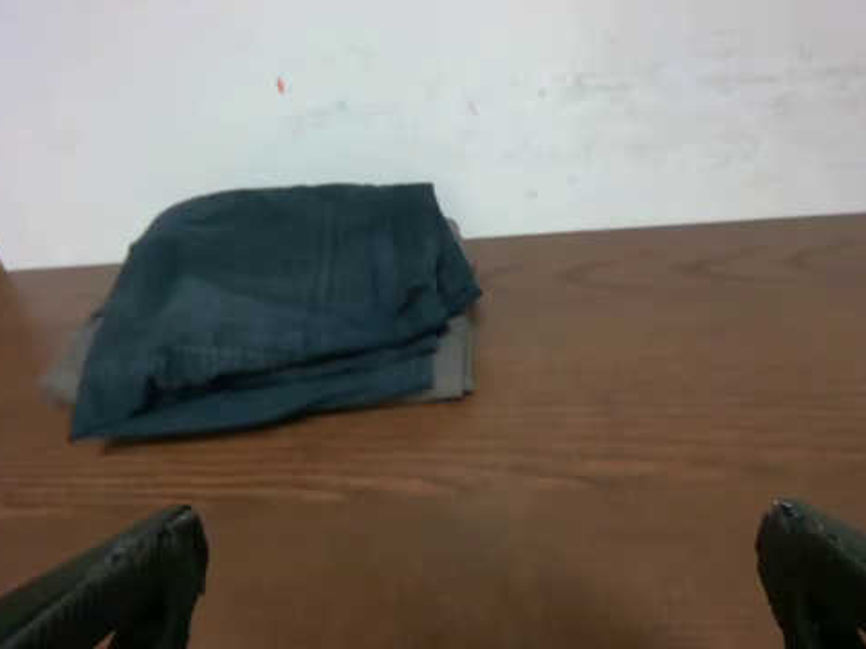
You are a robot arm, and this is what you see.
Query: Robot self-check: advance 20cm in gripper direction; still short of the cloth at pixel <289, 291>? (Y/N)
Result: Y
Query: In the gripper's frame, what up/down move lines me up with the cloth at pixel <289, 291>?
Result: 9.2cm down
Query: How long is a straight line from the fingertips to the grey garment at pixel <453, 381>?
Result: approximately 29.1cm
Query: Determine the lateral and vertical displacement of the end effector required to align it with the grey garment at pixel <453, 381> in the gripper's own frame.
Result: 1.9cm to the left and 13.0cm down
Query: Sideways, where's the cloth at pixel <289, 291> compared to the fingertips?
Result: 14.1cm to the left
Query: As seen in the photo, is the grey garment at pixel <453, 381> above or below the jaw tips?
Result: above
